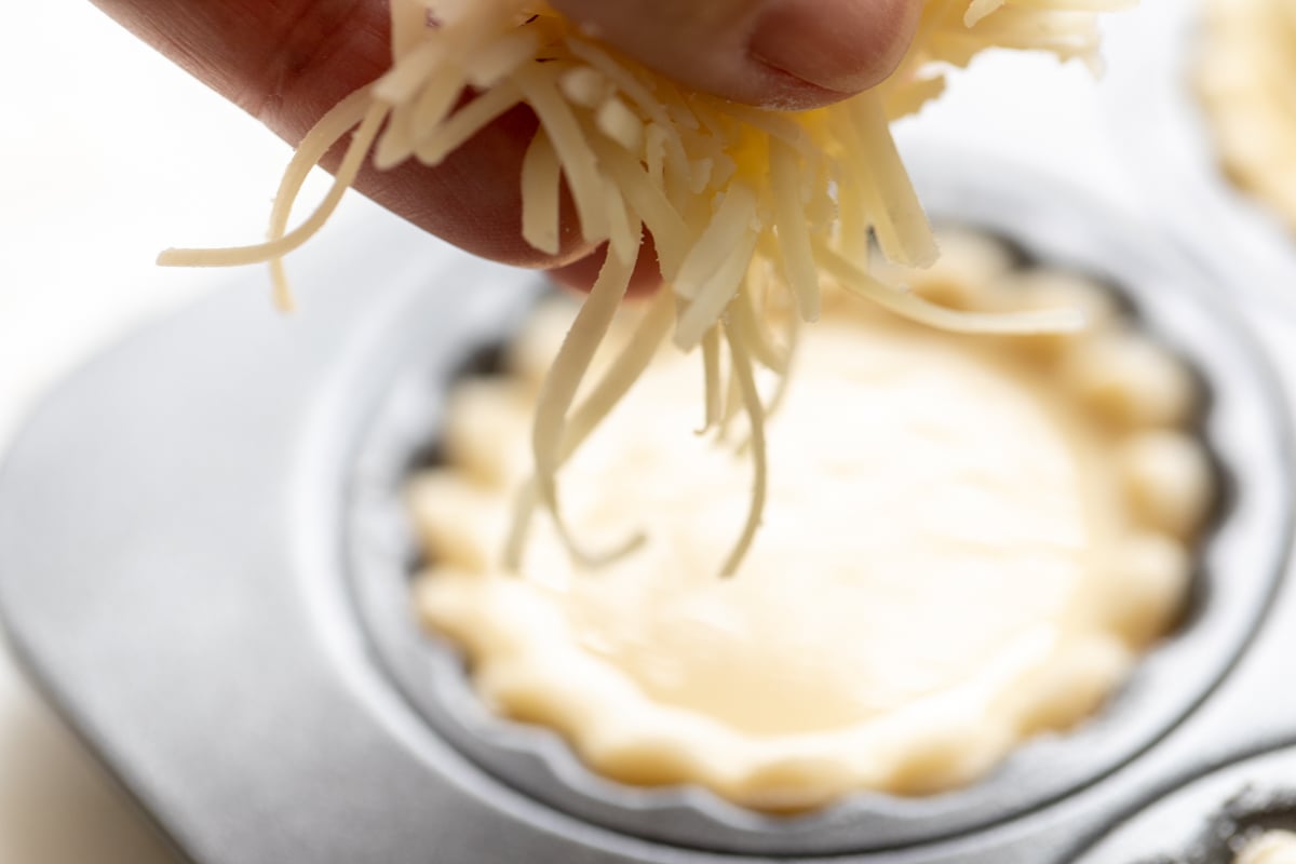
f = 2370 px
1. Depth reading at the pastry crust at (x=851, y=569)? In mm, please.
233
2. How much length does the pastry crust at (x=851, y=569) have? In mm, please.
78
